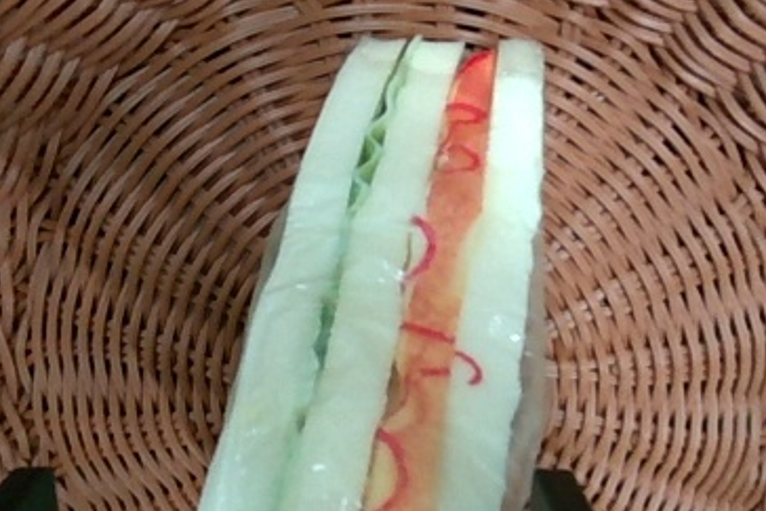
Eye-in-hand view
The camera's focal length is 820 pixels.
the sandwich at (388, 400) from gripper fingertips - 3.7 centimetres.
